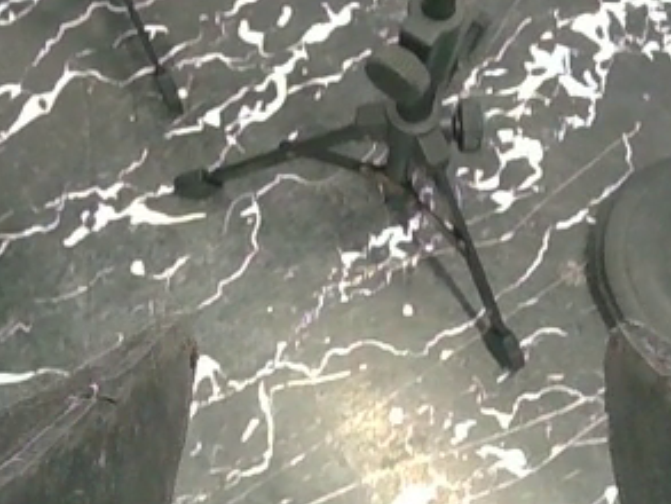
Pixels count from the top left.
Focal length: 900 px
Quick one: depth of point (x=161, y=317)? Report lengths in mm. Depth: 418 millimeters.
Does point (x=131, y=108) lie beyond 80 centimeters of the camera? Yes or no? no
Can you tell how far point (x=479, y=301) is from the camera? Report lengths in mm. Somewhere near 423 millimeters.
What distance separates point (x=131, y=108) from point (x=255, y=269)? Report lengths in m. Best guess: 0.103 meters.
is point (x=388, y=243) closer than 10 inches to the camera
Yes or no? no
